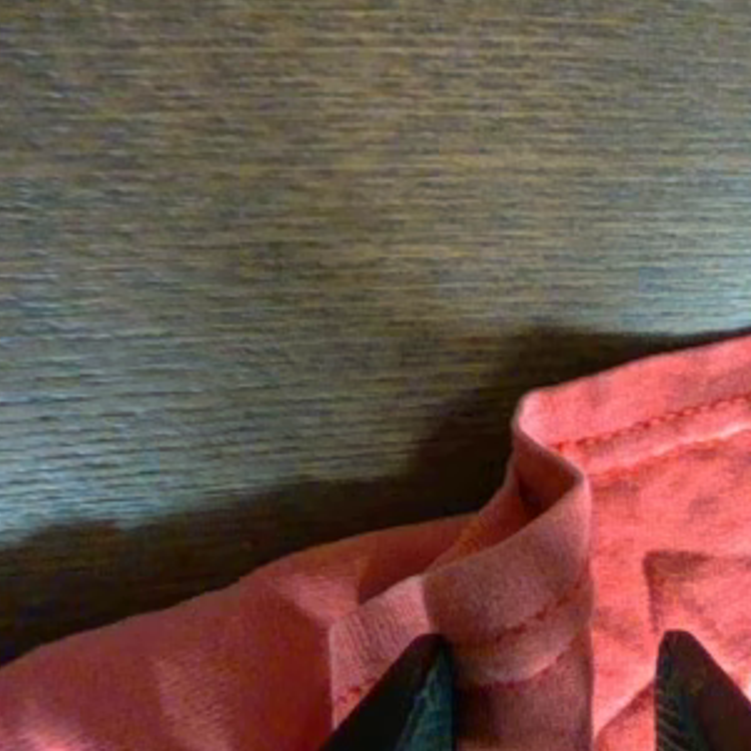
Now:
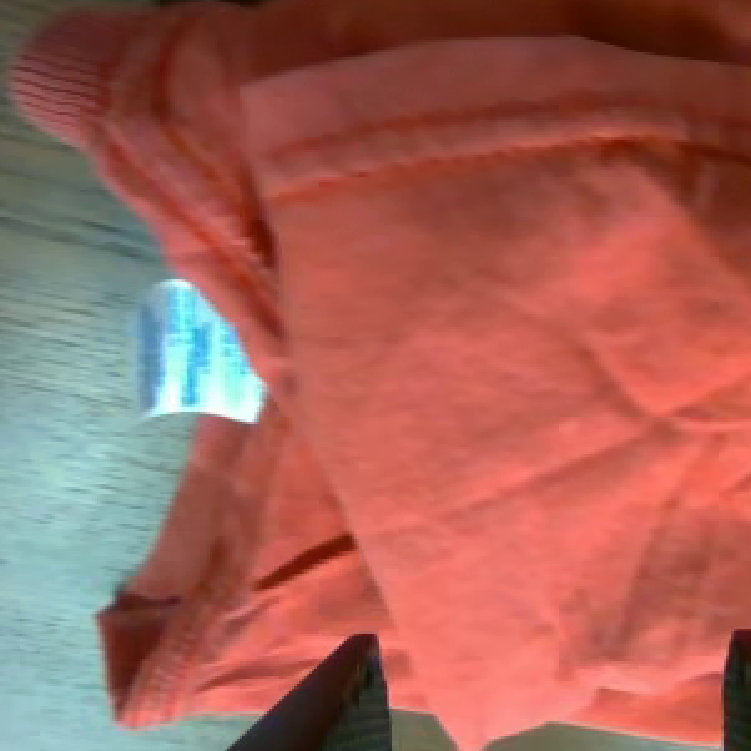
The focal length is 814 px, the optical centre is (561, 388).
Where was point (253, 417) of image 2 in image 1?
out of view
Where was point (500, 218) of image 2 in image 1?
out of view
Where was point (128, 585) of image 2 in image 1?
out of view
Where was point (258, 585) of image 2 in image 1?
out of view
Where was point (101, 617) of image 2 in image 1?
out of view
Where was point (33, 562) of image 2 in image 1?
out of view
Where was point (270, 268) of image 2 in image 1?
out of view
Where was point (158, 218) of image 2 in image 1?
out of view
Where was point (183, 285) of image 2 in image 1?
out of view
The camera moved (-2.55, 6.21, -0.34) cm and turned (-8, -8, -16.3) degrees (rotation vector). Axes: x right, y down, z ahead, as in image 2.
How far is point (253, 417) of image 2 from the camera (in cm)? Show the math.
Same point in image 1: out of view, so can't triangulate
Depth ≈ 16.6 cm
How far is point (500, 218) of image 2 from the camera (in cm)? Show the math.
Same point in image 1: out of view, so can't triangulate
Depth ≈ 11.0 cm
